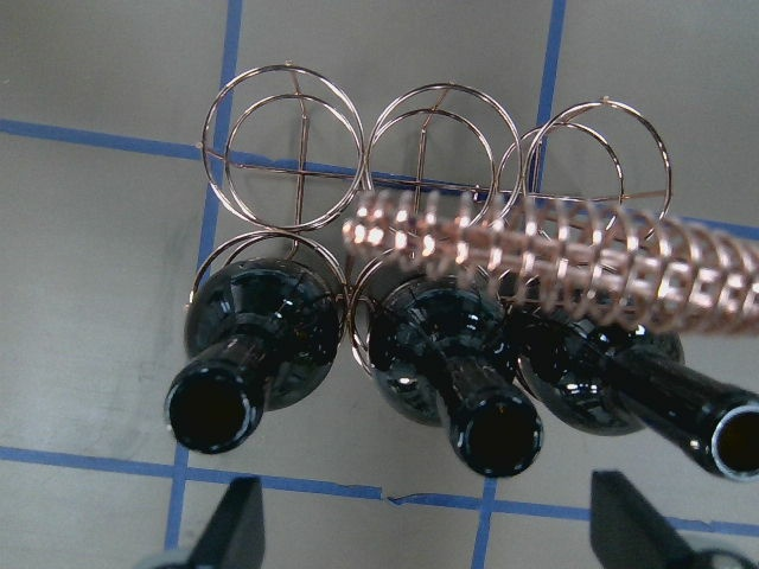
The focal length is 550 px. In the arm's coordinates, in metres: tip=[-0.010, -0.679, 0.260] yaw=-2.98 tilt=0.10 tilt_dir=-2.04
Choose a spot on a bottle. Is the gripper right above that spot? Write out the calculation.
Bottle: pixel (262, 325)
Spot straight below the gripper: (397, 409)
Offset right in the image ≈ -0.056 m
Offset up in the image ≈ 0.044 m
Image right, in the arm's axes = (cos(yaw), sin(yaw)) = (cos(-2.98), sin(-2.98)) = (-0.987, -0.161)
Image up, in the arm's axes = (-sin(yaw), cos(yaw)) = (0.161, -0.987)
Move = offset right × image right + offset up × image up = -0.056 × (-0.987, -0.161) + 0.044 × (0.161, -0.987) = (0.062, -0.034) m
New position = tip + move = (-0.010, -0.679) + (0.062, -0.034) = (0.052, -0.713) m
Length of the move = √(0.062² + (-0.034)²) = 0.071 m
Lined up (within 0.02 m)? 0.071 ≥ 0.02, so no
